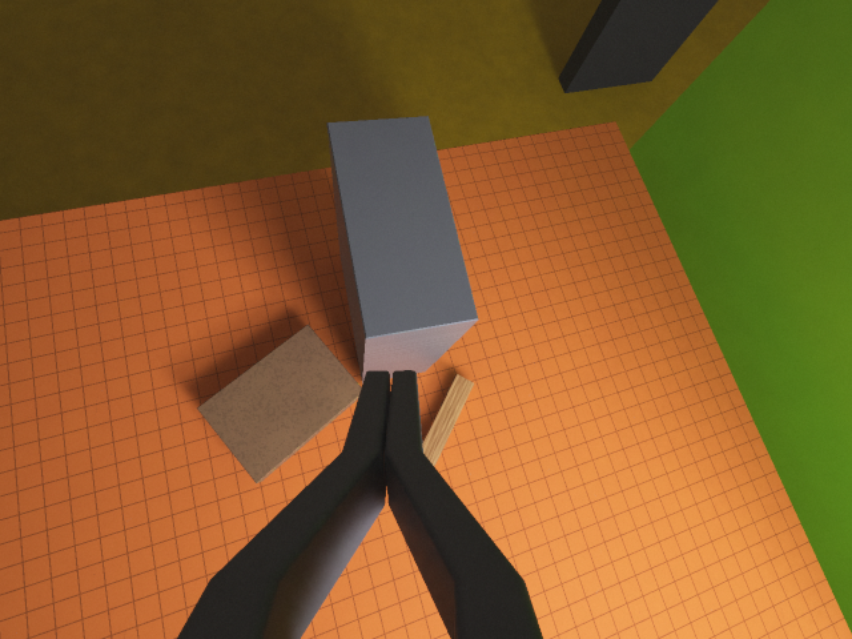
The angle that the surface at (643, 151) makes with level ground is 90°.
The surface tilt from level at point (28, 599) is 0°.
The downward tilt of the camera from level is 72°.
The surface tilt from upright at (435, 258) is 90°.
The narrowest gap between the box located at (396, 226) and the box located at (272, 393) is 0.2 inches.
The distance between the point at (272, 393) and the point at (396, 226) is 9.3 inches.
